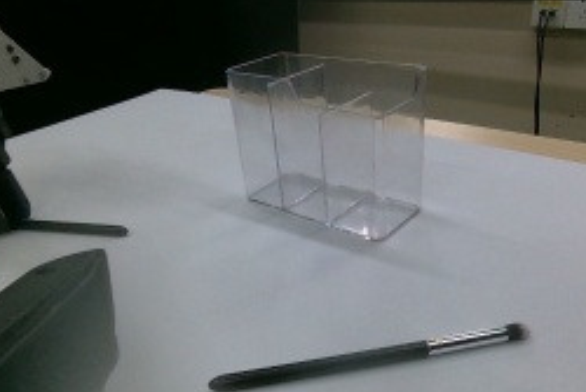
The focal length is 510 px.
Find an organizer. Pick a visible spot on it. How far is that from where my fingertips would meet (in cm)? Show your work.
Where the fingertips would meet: at (355, 260), depth ≈ 11.2 cm
Organizer: at (329, 111), depth ≈ 30.8 cm
Forward = object depth - fingertip depth = 30.8 - 11.2 = 19.6 cm
Right of the fingertips ≈ 0.0 cm
Down from the fingertips ≈ -7.8 cm
Distance = √(forward² + right² + down²) = √(19.6² + 0.0² + (-7.8)²) = 21.1 cm
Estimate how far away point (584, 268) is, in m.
0.29
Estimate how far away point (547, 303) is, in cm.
26.7
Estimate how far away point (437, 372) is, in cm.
23.3
